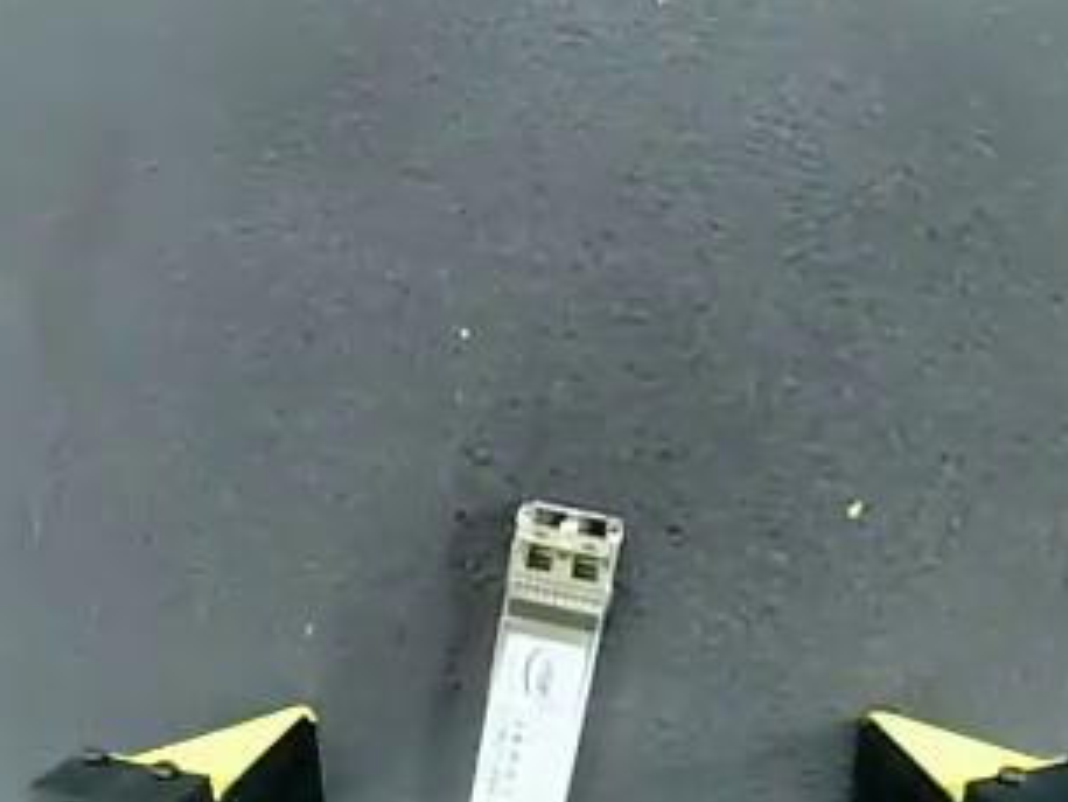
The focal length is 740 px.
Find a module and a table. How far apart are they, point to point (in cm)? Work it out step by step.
Module: at (537, 684), depth: about 9.5 cm
Table: at (835, 124), depth: about 10.0 cm
Difference across the image: about 9.3 cm
Depth difference = 10.0 - 9.5 = 0.5 cm
Total distance = sqrt(difference across the image^2 + depth difference^2) = sqrt(9.3^2 + 0.5^2) = 9.3 cm
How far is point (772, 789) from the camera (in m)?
0.100
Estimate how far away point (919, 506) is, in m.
0.099
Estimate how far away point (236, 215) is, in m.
0.106
